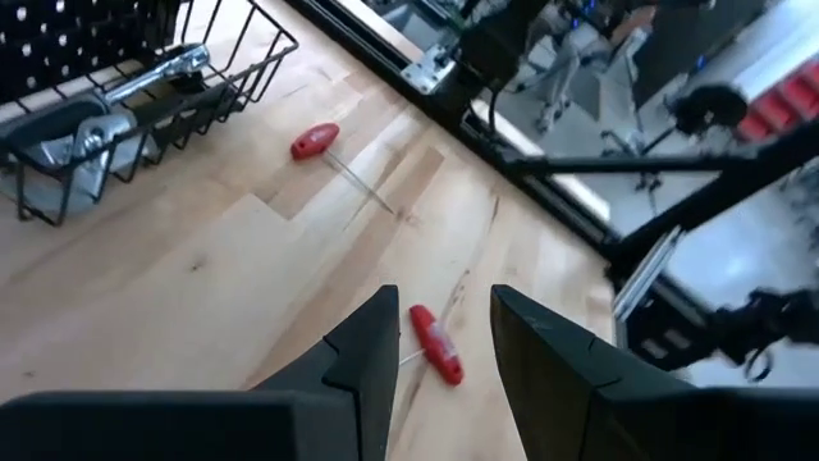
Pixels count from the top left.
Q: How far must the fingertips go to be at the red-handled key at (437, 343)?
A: 27 cm
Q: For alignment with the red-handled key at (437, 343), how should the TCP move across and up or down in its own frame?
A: right 1 cm; down 16 cm
